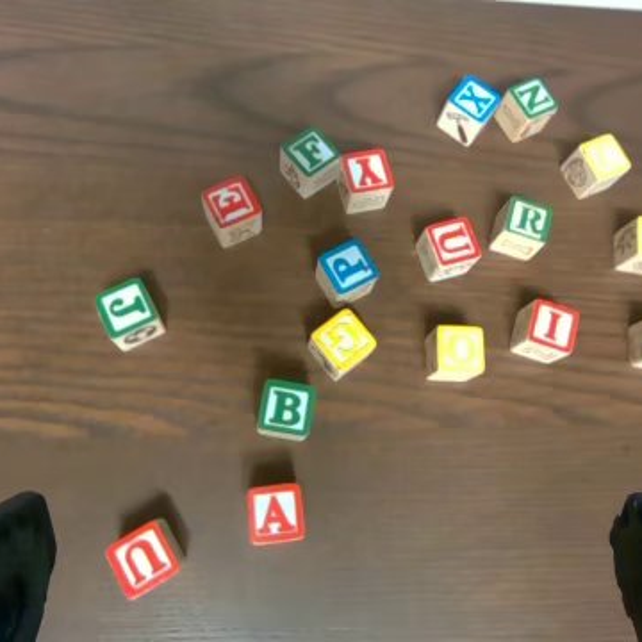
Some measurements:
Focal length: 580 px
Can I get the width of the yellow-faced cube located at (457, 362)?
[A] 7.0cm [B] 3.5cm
[B]
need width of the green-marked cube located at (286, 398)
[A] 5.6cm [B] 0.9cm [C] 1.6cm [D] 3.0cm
[D]
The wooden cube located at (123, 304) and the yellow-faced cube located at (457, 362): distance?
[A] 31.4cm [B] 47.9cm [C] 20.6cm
[C]
